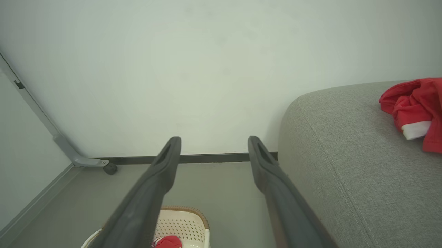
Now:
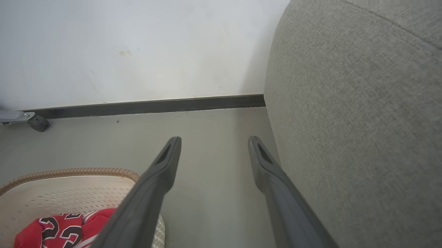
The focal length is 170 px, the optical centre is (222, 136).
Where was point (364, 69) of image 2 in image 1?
[314, 169]
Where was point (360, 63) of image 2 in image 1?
[313, 165]
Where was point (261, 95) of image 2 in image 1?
[276, 152]
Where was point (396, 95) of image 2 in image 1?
[321, 184]
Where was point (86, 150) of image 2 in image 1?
hidden
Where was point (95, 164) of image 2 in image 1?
hidden
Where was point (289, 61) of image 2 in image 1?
[289, 146]
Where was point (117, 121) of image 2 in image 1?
hidden
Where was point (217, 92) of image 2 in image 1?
[242, 150]
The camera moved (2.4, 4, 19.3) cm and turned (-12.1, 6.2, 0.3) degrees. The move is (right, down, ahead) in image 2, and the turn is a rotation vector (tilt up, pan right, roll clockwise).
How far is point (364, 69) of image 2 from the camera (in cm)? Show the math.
In image 1: (314, 169)
Lens distortion: too large to triangulate
Depth by eye ≈ 11.6 cm
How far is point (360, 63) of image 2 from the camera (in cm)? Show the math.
In image 1: (313, 165)
Lens distortion: too large to triangulate
Depth by eye ≈ 12.1 cm
